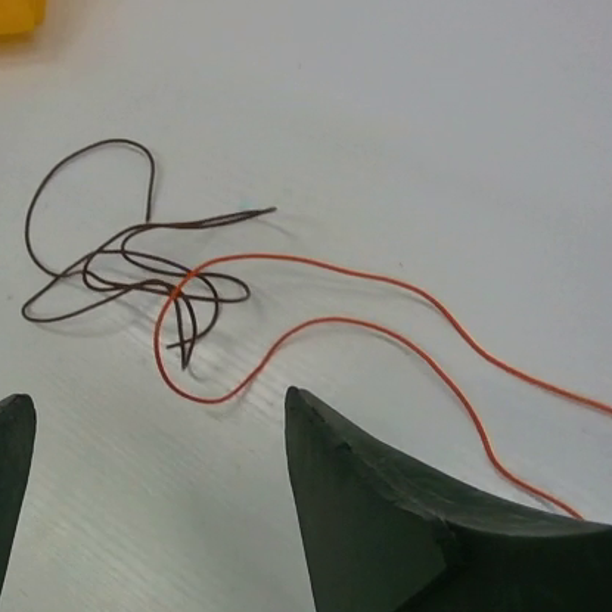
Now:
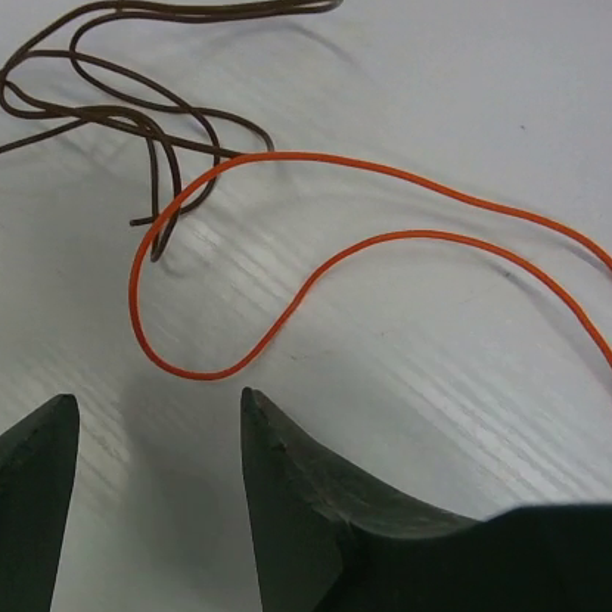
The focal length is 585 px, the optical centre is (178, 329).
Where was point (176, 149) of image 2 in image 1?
[191, 301]
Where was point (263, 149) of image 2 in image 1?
[244, 294]
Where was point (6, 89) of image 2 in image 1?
[87, 275]
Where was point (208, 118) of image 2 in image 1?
[209, 279]
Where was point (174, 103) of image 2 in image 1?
[187, 272]
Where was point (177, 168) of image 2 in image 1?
[193, 312]
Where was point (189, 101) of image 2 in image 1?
[196, 269]
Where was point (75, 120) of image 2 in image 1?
[126, 289]
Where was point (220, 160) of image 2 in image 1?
[219, 304]
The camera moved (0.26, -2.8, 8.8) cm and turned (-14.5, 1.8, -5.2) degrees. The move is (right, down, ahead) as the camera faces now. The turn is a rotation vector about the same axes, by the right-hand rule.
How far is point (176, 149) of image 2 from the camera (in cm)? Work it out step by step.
Match in image 1: (191, 301)
Lens distortion: small
With the camera's turn undone = (191, 301) rotated by (14.5, -1.8, 5.2) degrees = (182, 148)
Parallax in x = 182 - 176 = 6 px, too small to triangulate
Estimated depth: about 16.7 cm
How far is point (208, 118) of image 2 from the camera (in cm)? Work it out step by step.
Match in image 1: (209, 279)
Lens distortion: small
With the camera's turn undone = (209, 279) rotated by (14.5, -1.8, 5.2) degrees = (203, 126)
Parallax in y = 126 - 118 = 8 px, too small to triangulate
Estimated depth: about 16.6 cm
